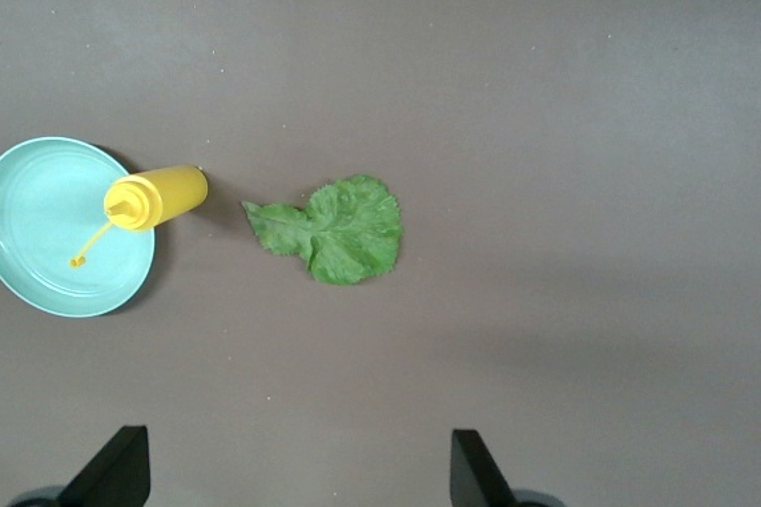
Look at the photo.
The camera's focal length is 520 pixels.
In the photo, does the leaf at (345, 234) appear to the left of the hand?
no
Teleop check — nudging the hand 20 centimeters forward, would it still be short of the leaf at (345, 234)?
yes
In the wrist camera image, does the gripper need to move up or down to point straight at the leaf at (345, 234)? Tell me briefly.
Should be up.
